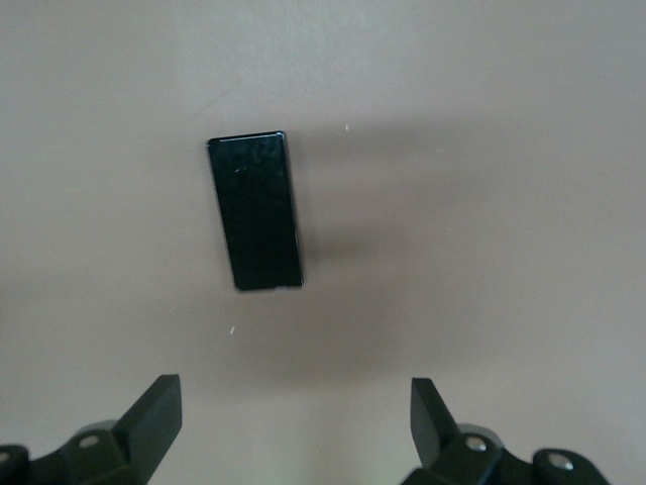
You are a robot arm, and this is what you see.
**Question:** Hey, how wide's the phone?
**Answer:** 7.1cm

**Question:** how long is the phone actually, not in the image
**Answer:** 15.6cm

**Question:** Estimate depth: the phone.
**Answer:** 36.6cm

